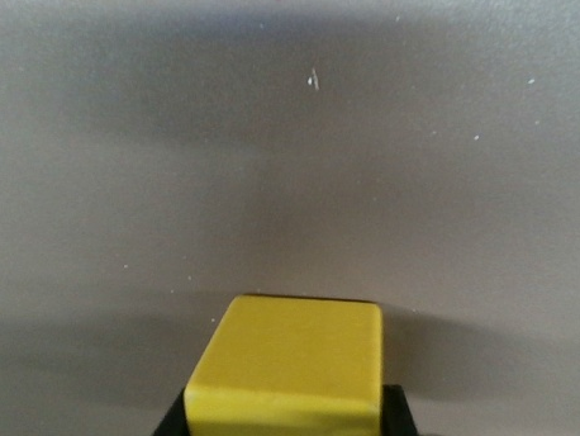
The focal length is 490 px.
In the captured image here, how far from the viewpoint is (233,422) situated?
123mm

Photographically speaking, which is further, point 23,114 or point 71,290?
point 71,290

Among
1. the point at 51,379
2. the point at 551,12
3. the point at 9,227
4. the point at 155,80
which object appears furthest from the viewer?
the point at 51,379

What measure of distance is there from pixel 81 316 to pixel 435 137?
0.140 metres

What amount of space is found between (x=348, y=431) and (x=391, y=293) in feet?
0.172

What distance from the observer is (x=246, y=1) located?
13.6cm

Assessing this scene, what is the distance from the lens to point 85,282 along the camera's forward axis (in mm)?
179

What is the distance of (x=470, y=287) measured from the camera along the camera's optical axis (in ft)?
0.501

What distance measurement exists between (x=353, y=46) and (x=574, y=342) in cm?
11.7

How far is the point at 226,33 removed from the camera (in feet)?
0.460

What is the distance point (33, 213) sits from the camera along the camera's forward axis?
0.567ft

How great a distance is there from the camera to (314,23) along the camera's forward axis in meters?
0.135

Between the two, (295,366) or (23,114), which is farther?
(23,114)

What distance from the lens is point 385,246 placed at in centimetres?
15.3

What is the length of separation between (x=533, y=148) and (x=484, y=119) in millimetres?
17

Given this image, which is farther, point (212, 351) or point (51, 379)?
point (51, 379)

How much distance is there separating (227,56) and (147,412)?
5.51 inches

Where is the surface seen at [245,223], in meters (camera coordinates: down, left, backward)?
(0.002, 0.014, -0.160)

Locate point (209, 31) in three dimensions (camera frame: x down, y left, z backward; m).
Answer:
(-0.052, 0.022, -0.141)

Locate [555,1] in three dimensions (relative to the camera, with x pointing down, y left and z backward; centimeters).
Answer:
(-5.5, -6.8, -12.2)

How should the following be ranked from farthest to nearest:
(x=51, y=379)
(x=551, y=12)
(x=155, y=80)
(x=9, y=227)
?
(x=51, y=379)
(x=9, y=227)
(x=155, y=80)
(x=551, y=12)

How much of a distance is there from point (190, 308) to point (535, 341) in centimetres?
11.8

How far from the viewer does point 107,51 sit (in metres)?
0.148
